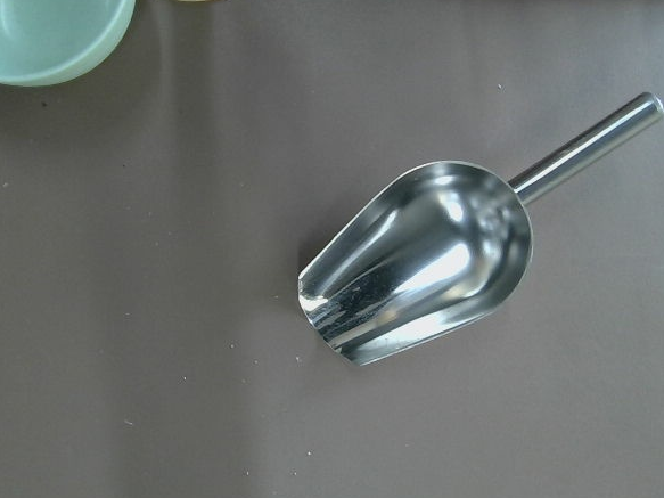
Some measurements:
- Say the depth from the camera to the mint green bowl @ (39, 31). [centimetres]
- Approximately 33.5 cm.
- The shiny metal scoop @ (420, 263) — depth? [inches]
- Maybe 12.7 in.
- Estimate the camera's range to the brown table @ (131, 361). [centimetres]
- Around 34.2 cm.
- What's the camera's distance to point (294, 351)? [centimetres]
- Point (294, 351) sits about 34.5 cm away.
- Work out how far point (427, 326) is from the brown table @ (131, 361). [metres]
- Straight line: 0.193 m.
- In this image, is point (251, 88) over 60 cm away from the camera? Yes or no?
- No
